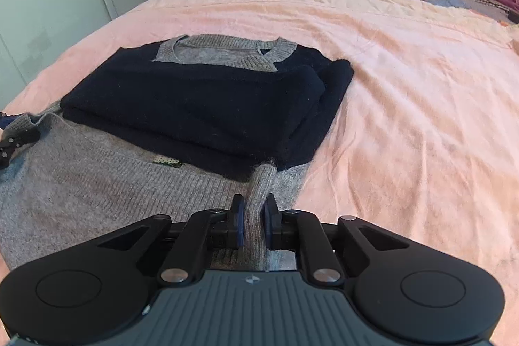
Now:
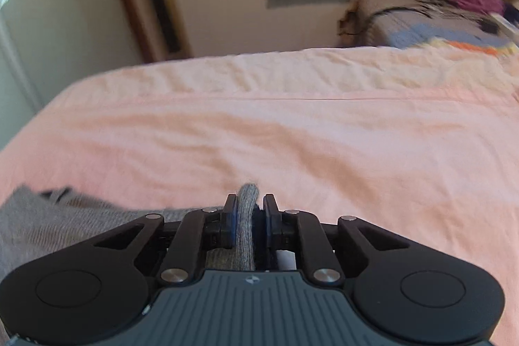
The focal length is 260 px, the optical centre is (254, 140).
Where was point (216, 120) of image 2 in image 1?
[302, 12]
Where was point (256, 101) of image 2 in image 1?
[328, 7]
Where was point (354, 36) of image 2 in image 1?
hidden
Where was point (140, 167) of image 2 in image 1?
[248, 28]
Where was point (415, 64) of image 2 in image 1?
[438, 12]
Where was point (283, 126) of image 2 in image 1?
[347, 18]
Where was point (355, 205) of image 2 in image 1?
[388, 50]
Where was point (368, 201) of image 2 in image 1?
[396, 50]
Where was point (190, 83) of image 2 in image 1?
out of view
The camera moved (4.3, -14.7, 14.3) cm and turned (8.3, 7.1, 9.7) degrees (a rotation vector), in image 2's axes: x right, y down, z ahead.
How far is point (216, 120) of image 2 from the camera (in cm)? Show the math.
In image 1: (302, 12)
Lens distortion: too large to triangulate
Depth ≈ 30.1 cm
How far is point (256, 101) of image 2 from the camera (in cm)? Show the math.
In image 1: (328, 7)
Lens distortion: too large to triangulate
Depth ≈ 31.8 cm
